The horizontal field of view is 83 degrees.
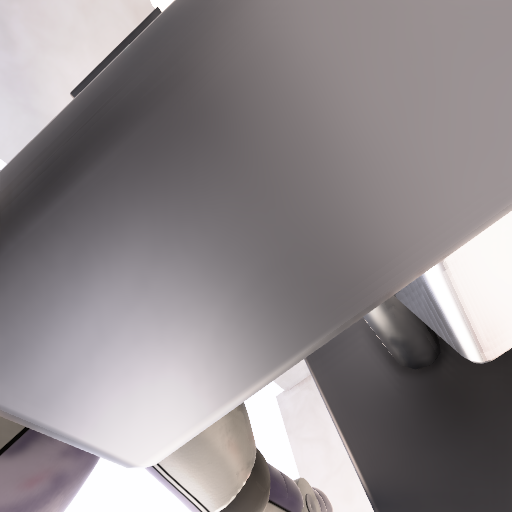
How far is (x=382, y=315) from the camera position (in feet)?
0.354

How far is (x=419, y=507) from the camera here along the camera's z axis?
97 millimetres

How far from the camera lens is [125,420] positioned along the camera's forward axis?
0.033m

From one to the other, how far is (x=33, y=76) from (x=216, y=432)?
10.825 ft

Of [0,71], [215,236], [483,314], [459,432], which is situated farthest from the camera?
[0,71]

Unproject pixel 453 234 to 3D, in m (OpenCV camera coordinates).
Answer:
(0.021, -0.002, 0.030)

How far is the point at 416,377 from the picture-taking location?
125mm

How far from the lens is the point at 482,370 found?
0.112 metres

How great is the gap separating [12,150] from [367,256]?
3463 mm

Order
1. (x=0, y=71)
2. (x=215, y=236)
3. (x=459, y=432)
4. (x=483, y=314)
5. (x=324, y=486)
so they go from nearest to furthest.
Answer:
1. (x=215, y=236)
2. (x=483, y=314)
3. (x=459, y=432)
4. (x=0, y=71)
5. (x=324, y=486)

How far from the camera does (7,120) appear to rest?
245.1 cm

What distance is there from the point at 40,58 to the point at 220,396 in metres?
3.301

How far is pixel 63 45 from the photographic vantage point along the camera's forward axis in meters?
2.315

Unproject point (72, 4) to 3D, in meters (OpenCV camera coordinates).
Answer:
(-1.426, -1.954, 2.223)

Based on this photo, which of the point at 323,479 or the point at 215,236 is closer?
the point at 215,236

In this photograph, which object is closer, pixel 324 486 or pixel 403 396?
pixel 403 396

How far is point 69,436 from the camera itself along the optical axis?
32 millimetres

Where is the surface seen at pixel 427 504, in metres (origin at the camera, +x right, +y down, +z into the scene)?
(0.058, 0.084, 0.096)

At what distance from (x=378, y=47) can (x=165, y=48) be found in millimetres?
16

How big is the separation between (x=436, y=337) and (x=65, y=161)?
14.8 centimetres

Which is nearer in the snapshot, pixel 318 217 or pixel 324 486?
pixel 318 217

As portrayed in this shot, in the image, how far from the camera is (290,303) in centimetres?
3.0

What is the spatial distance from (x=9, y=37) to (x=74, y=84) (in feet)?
1.623
